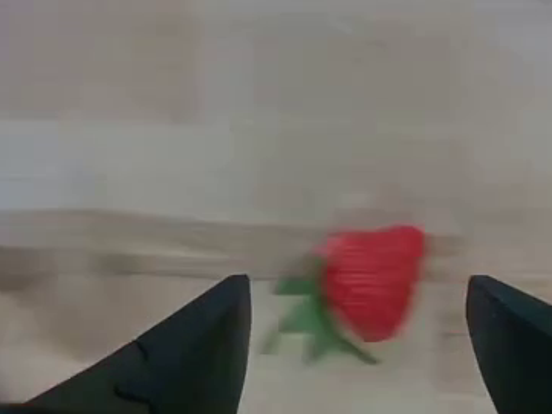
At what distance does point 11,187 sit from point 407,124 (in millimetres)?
133

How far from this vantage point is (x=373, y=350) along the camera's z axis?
0.541ft

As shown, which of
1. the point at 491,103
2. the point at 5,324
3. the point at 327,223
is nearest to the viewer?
the point at 491,103

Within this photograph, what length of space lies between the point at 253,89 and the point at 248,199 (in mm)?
34

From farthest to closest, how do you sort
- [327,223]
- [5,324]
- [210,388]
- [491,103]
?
[5,324], [327,223], [491,103], [210,388]

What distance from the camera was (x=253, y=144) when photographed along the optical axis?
0.155m

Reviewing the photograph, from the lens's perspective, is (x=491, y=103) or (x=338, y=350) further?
(x=338, y=350)

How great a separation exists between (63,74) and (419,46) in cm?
10.9

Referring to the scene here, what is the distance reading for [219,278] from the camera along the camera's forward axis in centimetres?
17.0

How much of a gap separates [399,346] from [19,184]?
0.455 ft

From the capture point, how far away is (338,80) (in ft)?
0.471

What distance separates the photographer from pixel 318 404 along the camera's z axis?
0.175 meters

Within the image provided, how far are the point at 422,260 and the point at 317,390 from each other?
6.1cm

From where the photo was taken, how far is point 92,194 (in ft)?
0.563

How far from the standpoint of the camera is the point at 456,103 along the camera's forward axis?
0.452ft

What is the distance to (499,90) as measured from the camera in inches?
5.29

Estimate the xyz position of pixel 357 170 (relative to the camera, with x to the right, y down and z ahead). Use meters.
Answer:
(0.025, -0.011, 0.149)

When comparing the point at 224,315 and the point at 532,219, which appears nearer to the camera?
the point at 224,315

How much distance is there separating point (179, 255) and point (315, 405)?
0.233ft

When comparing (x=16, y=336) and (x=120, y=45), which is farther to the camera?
(x=16, y=336)

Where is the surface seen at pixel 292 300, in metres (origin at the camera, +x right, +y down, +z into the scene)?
(0.006, 0.031, 0.166)

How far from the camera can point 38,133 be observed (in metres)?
0.169

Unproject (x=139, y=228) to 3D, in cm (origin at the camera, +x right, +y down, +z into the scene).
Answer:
(-4.5, 0.7, 17.1)
